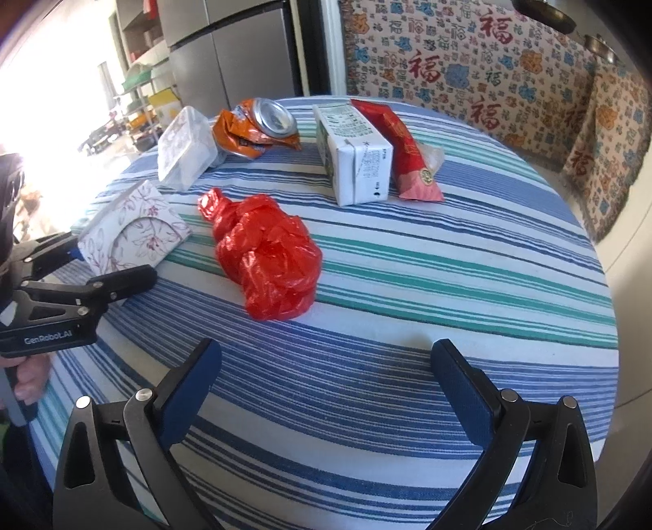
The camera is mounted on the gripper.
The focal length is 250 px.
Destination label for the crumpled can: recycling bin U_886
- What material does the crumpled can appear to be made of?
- Thin metal
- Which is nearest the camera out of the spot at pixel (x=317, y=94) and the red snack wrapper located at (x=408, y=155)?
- the red snack wrapper located at (x=408, y=155)
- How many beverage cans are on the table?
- There is one beverage can on the table.
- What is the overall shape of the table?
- The table appears to be round.
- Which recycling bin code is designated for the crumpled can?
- The designated recycling bin code is U_886.
